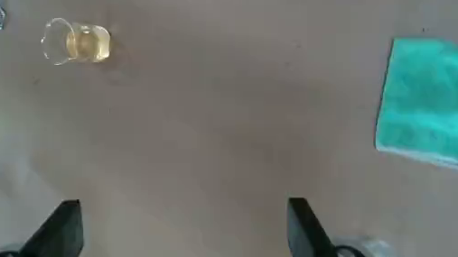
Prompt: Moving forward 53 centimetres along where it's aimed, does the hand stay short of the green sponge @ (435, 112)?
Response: No.

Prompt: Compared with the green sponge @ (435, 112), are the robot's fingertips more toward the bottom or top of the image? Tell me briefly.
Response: The robot's fingertips are nearer the bottom of the image than the green sponge @ (435, 112).

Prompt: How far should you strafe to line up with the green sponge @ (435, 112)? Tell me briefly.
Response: Probably 28.7 centimetres right.

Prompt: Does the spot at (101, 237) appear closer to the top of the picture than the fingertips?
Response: No.

